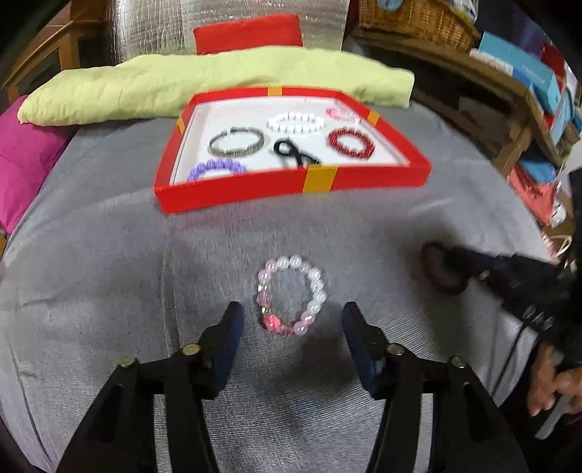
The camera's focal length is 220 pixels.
What distance separates point (377, 128) from the camera? (in inches)

10.5 inches

What distance separates point (390, 340) from the camera? (in inches)

4.6 inches

Which one is less deep in the scene, point (382, 358) or point (136, 94)?

point (382, 358)

How far into the scene is point (180, 246), counting from the camera? (in inches)

5.9 inches

What is the depth value of point (126, 247)? (in inches)

5.7 inches

Find the real distance, not the image one, between point (461, 213) and point (377, 128). (in inches)

6.4 inches

Point (461, 213) is less than 19 inches from camera, true? Yes or no?

yes

